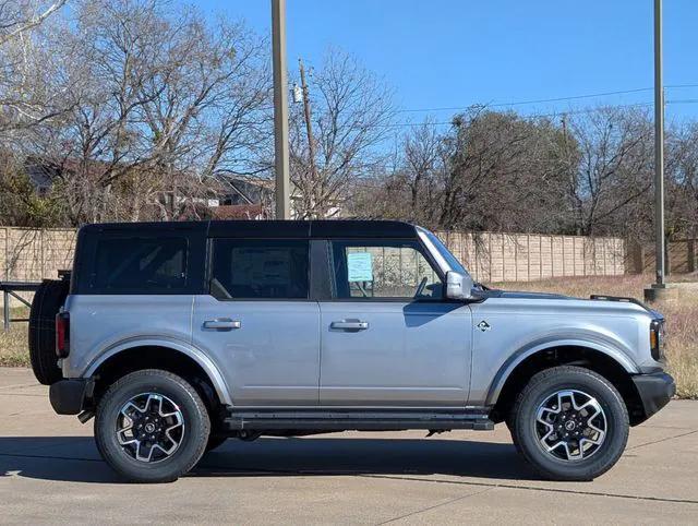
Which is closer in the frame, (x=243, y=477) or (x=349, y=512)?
(x=349, y=512)

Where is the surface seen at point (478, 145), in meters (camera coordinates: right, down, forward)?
(6.00, -5.44, 44.88)

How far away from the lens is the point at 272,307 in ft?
24.4

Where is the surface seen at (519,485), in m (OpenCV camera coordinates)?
(1.30, 1.69, 7.35)

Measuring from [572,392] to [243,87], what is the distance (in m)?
21.4

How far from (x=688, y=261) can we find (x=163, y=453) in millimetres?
56312

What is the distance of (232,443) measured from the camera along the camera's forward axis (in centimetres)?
958

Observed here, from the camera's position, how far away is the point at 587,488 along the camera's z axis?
7199mm

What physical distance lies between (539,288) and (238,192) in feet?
44.5

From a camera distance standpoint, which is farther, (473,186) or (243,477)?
(473,186)

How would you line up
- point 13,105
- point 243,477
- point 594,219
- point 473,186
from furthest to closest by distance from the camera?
point 594,219 > point 473,186 > point 13,105 > point 243,477

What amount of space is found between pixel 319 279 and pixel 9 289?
31.2 ft

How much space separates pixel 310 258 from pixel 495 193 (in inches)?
1563

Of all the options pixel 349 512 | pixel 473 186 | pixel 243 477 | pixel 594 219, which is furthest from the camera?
pixel 594 219

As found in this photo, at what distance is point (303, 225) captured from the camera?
25.1 ft

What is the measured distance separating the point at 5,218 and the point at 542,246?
26432 mm

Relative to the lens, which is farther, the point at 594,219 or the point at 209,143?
the point at 594,219

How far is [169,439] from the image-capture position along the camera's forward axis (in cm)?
746

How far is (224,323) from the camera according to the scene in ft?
24.2

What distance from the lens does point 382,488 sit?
732 cm

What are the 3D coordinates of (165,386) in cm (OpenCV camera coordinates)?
(-141, 95, 742)

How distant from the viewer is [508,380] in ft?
25.0

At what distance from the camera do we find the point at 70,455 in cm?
881
